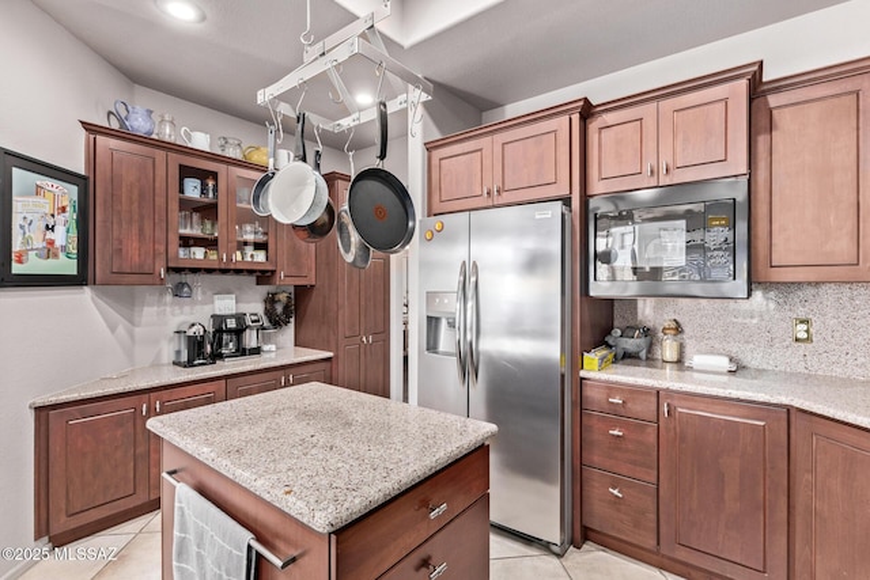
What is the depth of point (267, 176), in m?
1.669
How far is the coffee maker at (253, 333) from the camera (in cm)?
331.8
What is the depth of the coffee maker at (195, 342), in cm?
292.8
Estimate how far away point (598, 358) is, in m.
2.265
